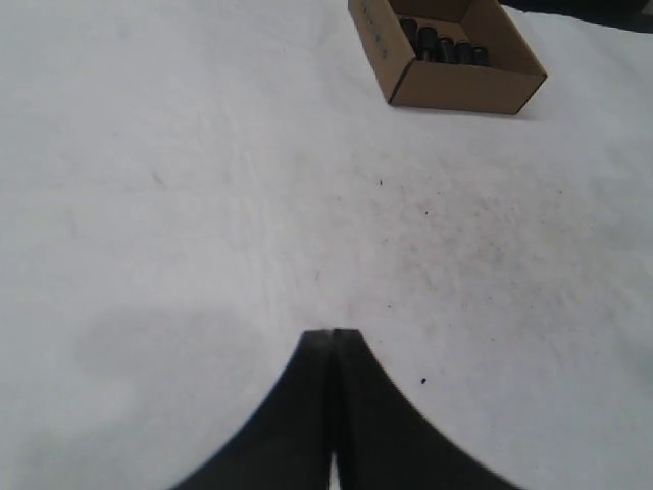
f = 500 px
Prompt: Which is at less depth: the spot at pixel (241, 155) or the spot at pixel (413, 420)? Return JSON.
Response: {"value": "spot at pixel (413, 420)"}

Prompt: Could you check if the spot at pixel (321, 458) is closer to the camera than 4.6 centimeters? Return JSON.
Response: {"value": false}

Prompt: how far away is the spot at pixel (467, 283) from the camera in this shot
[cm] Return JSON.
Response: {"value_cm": 35.0}

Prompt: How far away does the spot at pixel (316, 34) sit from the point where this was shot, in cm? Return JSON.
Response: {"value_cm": 45.9}

